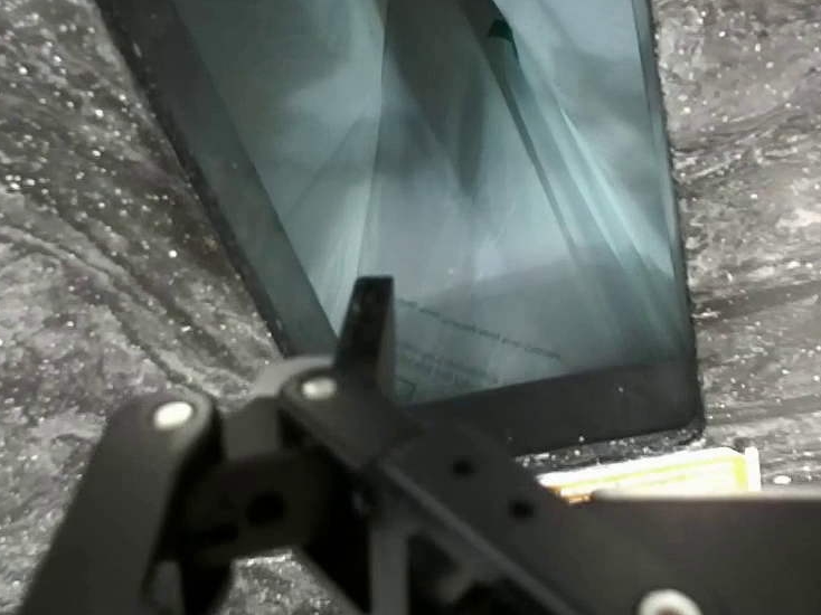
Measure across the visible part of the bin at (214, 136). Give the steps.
True size: about 14.6 cm
Edge pixels: (193, 183), (666, 118)
Apparent size = sqrt((666 - 193)^2 + (183 - 118)^2) = 477 px
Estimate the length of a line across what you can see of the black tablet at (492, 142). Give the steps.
True size: about 14.6 cm
Edge pixels: (191, 182), (666, 120)
Apparent size = sqrt((666 - 191)^2 + (182 - 120)^2) = 479 px
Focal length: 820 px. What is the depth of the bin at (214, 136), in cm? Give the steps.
Depth = focal length * true size / apparent size = 820 * 14.6 / 477 = 25.1 cm
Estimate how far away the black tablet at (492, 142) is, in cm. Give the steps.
Depth = focal length * true size / apparent size = 820 * 14.6 / 479 = 25.0 cm
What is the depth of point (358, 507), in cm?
10.3
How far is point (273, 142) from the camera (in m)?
0.248
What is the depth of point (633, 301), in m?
0.284
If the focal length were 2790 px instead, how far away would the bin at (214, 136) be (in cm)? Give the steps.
Depth = focal length * true size / apparent size = 2790 * 14.6 / 477 = 85.4 cm
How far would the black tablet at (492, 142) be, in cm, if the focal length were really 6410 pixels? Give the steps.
Depth = focal length * true size / apparent size = 6410 * 14.6 / 479 = 195.4 cm
